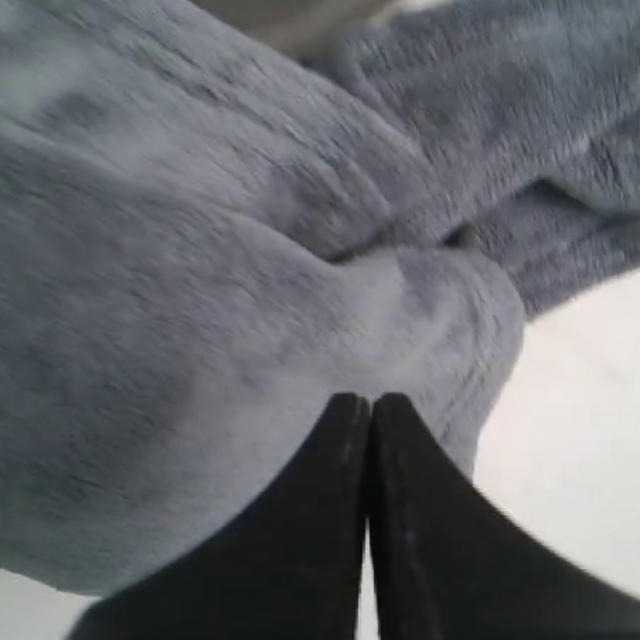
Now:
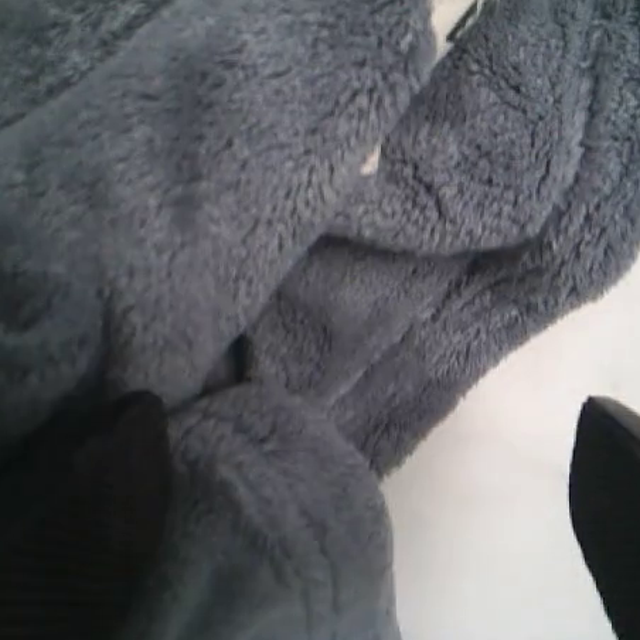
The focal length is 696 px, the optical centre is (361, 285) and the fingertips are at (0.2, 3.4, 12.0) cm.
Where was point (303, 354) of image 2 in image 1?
[498, 242]
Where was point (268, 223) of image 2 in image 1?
[530, 156]
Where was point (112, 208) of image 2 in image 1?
[452, 127]
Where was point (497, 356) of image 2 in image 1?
[601, 278]
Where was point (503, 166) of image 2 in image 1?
out of view
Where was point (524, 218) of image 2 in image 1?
out of view
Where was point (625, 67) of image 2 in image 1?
out of view
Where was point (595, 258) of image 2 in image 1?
out of view
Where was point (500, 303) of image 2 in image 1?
[614, 249]
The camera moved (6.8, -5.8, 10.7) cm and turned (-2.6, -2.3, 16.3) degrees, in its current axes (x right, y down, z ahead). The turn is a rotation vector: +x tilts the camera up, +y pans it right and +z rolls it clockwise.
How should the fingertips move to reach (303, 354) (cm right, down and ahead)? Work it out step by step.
In image 1: (498, 242)
Lens distortion: small
Without the rotation = (498, 242) rotated by (2.6, 2.3, -16.3) degrees = (505, 169)
Parallax in x = 505 - 303 = 202 px
Pixels from centre = 505 - 361 = 144 px
Depth = (focal length × move right - pixels from centre × move ahead) / parallax = (696 × 6.8 - 144 × 10.7) / 202 = (4732.8 - 1540.8) / 202 = 3192 / 202 = 15.8 cm
Right of the camera = (x - centre x) × depth / focal length = (303 - 361) × 15.8 / 696 = -1.3 cm
Down from the camera = (y - centre y) × depth / focal length = (354 - 285) × 15.8 / 696 = 1.6 cm
Offset = (right, down, depth) - fingertips = (-1.3, 1.6, 15.8) - (0.2, 3.4, 12.0) = (-1.5, -1.8, 3.8) cm
Between the fingers? no
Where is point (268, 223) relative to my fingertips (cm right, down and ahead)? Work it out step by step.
In image 1: (530, 156)
Lens distortion: small
Without the rotation = (530, 156) rotated by (2.6, 2.3, -16.3) degrees = (513, 75)
Parallax in x = 513 - 268 = 245 px
Pixels from centre = 513 - 361 = 152 px
Depth = (focal length × move right - pixels from centre × move ahead) / parallax = (696 × 6.8 - 152 × 10.7) / 245 = (4732.8 - 1626.4) / 245 = 3106.4 / 245 = 12.7 cm
Right of the camera = (x - centre x) × depth / focal length = (268 - 361) × 12.7 / 696 = -1.7 cm
Down from the camera = (y - centre y) × depth / focal length = (223 - 285) × 12.7 / 696 = -1.1 cm
Offset = (right, down, depth) - fingertips = (-1.7, -1.1, 12.7) - (0.2, 3.4, 12.0) = (-1.9, -4.5, 0.7) cm
Between the fingers? no
